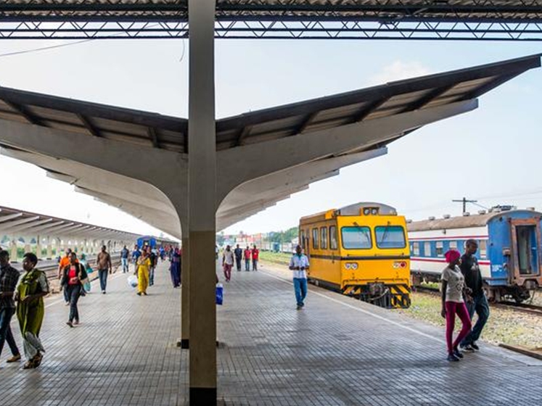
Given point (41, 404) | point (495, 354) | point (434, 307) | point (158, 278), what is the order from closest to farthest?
point (41, 404), point (495, 354), point (434, 307), point (158, 278)

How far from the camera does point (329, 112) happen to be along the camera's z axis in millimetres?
8297

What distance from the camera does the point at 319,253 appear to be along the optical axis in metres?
20.0

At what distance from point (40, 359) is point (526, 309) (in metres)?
14.4

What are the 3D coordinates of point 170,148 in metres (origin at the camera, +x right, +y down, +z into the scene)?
(-1.75, -0.93, 9.48)

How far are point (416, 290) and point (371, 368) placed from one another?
17.7 m

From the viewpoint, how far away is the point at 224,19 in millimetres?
12336

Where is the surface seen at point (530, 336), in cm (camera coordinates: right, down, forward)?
(566, 295, 1255)

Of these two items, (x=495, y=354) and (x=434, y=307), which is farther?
(x=434, y=307)

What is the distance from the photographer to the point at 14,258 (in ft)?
178

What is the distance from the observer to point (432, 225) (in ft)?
79.7

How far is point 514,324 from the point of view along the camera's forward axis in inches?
568

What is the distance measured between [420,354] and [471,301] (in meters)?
1.14

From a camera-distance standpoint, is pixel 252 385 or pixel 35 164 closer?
pixel 252 385

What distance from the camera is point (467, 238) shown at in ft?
66.3

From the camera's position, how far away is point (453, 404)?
6137 mm

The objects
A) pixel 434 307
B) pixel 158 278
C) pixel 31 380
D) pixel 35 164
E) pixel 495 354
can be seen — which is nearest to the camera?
pixel 31 380

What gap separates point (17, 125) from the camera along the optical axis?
7.63m

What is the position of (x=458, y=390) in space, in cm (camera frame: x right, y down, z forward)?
(223, 224, 671)

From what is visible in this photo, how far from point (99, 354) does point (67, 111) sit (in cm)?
409

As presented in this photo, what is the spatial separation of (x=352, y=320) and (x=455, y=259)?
481cm

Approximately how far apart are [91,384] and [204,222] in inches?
106

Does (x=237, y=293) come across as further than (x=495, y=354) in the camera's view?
Yes
